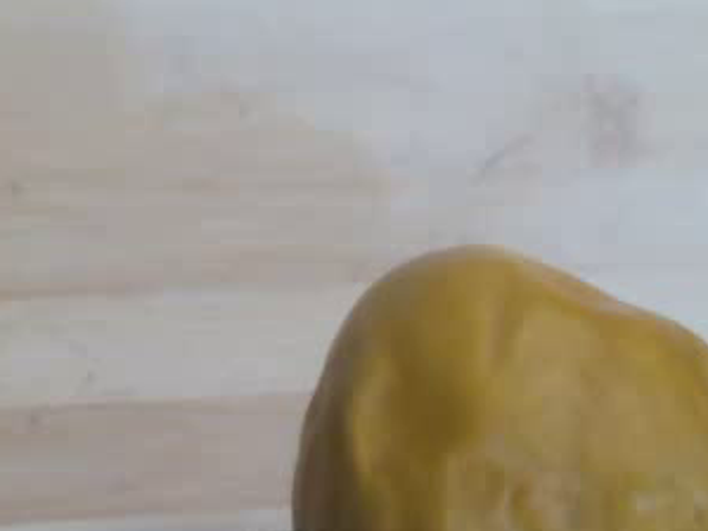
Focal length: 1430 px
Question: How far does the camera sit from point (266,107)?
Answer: 32.2 cm

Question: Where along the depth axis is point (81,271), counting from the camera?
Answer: 30.1 cm

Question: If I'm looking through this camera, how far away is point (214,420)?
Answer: 29.4 cm

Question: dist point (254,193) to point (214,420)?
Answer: 5.2 cm

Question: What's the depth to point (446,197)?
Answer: 32.1 cm

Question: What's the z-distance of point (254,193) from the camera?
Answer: 31.4 cm

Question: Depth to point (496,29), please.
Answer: 33.8 cm

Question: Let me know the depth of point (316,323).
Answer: 30.5 cm

